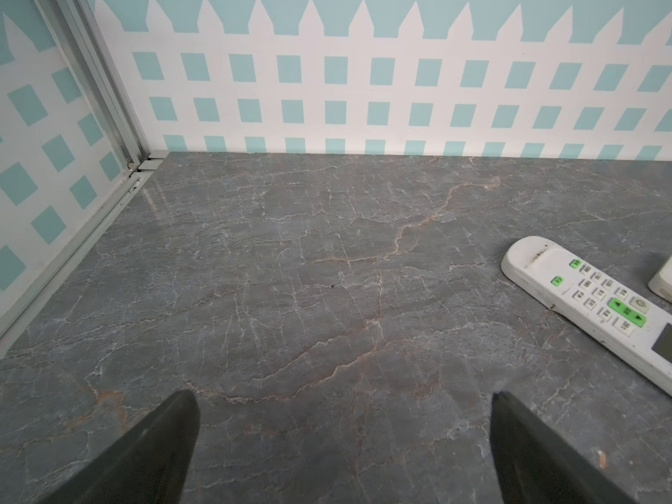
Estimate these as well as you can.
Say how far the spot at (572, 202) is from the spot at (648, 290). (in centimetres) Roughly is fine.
~12 cm.

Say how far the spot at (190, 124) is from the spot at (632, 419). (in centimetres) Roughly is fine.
~54 cm.

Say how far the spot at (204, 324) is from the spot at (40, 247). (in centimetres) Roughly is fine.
~24 cm.

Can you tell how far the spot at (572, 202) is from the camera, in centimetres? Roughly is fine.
~33 cm.

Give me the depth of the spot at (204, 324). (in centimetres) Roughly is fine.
~23 cm.

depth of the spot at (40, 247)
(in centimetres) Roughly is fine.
~32 cm.

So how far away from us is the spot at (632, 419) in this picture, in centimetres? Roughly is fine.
~18 cm.

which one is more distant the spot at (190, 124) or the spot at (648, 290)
The spot at (190, 124).

